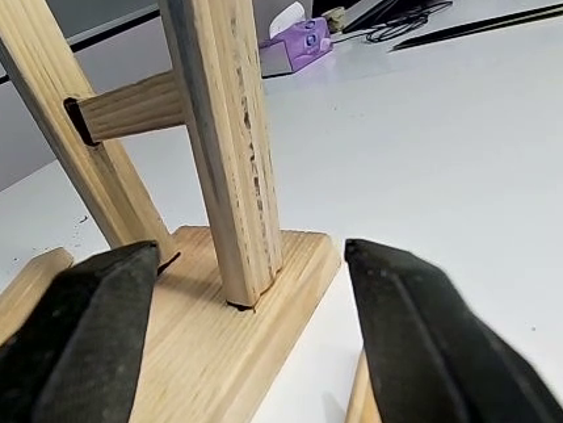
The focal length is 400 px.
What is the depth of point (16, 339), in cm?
6.3
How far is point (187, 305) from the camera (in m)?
0.228
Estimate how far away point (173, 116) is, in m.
0.185
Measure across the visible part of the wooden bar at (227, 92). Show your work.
Real size ≈ 3.4 cm
Edge pixels: (183, 100), (261, 87)
Apparent size = sqrt((261 - 183)^2 + (100 - 87)^2) = 79 px
